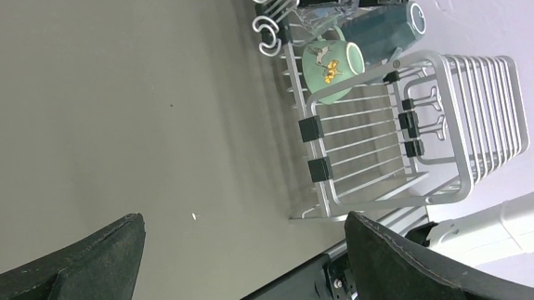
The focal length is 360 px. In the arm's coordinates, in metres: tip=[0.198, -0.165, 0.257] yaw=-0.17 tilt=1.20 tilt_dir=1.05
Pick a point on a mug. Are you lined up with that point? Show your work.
Mug: pixel (331, 61)
Where the gripper would land, going straight down: (69, 235)
Offset right in the picture ~ 0.293 m
Offset up in the picture ~ 0.240 m
Picture right, in the arm's axes = (cos(yaw), sin(yaw)) = (cos(-0.17), sin(-0.17)) = (0.986, -0.169)
Picture up, in the arm's axes = (-sin(yaw), cos(yaw)) = (0.169, 0.986)
Move = offset right * picture right + offset up * picture up = 0.293 * (0.986, -0.169) + 0.240 * (0.169, 0.986) = (0.329, 0.187) m
New position = tip + move = (0.198, -0.165) + (0.329, 0.187) = (0.527, 0.022) m
Length of the move = sqrt(0.329**2 + 0.187**2) = 0.378 m
Lined up (within 0.02 m)? 0.378 >= 0.02, so no
